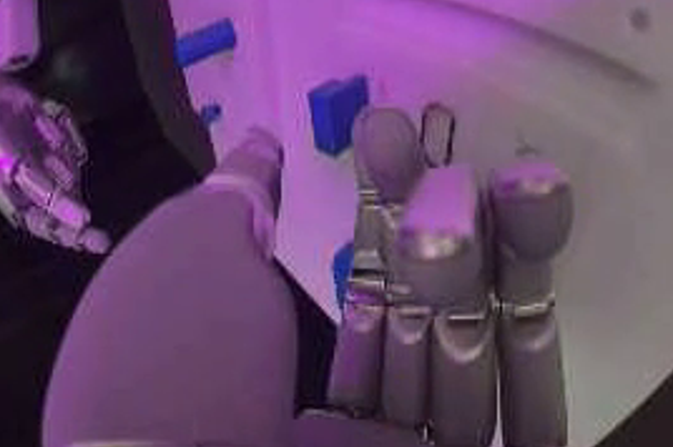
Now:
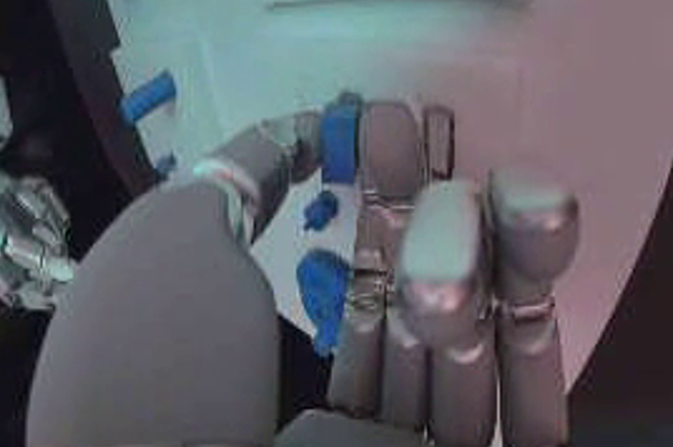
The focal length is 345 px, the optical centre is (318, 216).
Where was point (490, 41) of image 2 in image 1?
[607, 107]
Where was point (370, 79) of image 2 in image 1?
[464, 99]
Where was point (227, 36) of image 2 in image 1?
[303, 0]
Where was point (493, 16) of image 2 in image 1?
[616, 83]
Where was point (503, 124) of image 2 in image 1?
[598, 194]
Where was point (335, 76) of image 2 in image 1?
[424, 83]
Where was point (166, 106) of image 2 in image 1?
[222, 56]
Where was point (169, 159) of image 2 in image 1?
[215, 109]
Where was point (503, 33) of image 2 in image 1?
[621, 105]
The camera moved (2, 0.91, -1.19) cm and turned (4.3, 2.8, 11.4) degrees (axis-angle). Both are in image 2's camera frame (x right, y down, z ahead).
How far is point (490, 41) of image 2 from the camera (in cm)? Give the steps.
Match in image 1: (607, 107)
Lens distortion: too large to triangulate
Depth by eye: about 9.6 cm
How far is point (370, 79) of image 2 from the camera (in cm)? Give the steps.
Match in image 1: (464, 99)
Lens distortion: too large to triangulate
Depth by eye: about 13.2 cm
